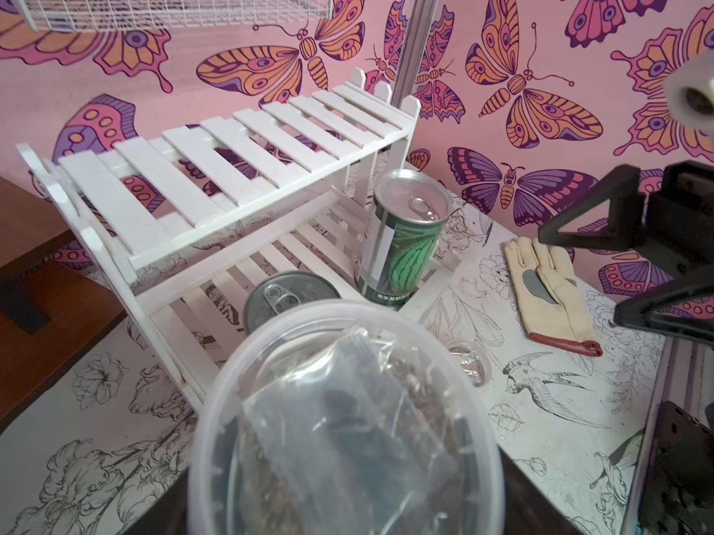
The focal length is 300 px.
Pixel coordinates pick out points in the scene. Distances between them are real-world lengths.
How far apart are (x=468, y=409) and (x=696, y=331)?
7.41 inches

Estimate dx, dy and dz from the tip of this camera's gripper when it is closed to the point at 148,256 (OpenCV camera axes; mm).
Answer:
(-113, -55, 67)

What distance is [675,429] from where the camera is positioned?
442 millimetres

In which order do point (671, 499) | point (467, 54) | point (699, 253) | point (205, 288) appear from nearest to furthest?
point (699, 253), point (205, 288), point (671, 499), point (467, 54)

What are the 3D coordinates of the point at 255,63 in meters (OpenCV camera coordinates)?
(-0.165, -0.309, 0.478)

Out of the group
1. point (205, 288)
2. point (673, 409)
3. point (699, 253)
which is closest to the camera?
point (699, 253)

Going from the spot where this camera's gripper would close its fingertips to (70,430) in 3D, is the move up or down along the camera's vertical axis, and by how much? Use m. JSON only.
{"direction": "down", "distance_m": 0.121}

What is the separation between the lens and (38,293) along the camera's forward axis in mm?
405

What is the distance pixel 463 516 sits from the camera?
2.53 inches

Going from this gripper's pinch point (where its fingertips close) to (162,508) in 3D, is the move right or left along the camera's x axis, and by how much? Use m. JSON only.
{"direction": "left", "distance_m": 0.039}

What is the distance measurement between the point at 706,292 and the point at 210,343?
1.194 ft

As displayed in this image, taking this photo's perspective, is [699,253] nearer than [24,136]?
Yes

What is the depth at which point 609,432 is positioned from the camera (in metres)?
0.43

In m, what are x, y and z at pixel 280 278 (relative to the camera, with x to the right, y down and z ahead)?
(-0.062, 0.008, 0.244)

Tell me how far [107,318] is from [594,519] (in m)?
0.66

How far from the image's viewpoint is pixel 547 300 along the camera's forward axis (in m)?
0.56

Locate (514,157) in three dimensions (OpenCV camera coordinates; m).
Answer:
(0.349, -0.229, 0.662)

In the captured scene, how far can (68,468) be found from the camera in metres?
0.31

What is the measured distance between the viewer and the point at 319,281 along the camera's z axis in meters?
0.25

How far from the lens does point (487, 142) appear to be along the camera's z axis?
0.69 meters

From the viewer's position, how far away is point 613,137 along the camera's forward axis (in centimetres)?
53.1

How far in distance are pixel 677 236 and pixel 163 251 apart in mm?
345

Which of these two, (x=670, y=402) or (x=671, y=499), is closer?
(x=671, y=499)

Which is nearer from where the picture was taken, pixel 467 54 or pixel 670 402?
pixel 670 402

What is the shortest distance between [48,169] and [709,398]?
2.812ft

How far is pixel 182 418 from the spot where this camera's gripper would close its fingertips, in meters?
0.35

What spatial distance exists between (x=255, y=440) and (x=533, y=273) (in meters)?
0.65
